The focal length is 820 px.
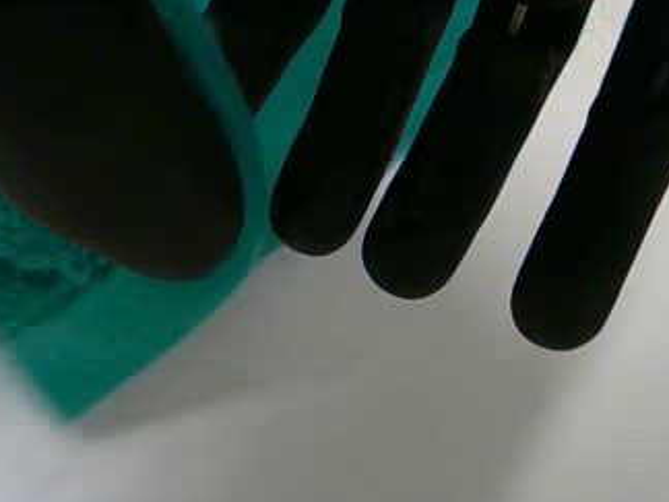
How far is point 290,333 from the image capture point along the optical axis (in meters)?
0.214

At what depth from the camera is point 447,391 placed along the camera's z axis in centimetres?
21.9

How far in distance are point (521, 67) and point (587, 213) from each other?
0.084ft

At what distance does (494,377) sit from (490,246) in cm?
4.0

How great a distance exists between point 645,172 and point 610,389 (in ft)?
0.415

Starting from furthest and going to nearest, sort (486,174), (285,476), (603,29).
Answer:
1. (603,29)
2. (285,476)
3. (486,174)

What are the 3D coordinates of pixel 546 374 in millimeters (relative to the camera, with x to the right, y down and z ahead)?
(60, 35, 229)

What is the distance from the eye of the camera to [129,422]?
199 millimetres

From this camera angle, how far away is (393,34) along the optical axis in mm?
134

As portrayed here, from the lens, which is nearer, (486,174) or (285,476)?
(486,174)

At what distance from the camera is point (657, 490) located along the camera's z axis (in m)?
0.224

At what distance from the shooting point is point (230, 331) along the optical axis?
210 mm

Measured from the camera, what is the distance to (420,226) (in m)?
0.130

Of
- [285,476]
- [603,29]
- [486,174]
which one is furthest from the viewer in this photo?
[603,29]

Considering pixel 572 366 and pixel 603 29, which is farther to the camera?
pixel 603 29

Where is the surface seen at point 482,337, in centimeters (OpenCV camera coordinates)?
(4.1, 2.4, 22.8)

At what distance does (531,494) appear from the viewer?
216mm

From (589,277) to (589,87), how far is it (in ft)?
0.599

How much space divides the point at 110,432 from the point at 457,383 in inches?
3.64

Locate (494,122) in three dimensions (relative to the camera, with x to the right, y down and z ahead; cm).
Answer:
(2.5, -2.0, 13.0)

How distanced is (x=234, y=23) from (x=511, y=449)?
5.45 inches

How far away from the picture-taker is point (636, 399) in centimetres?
23.3
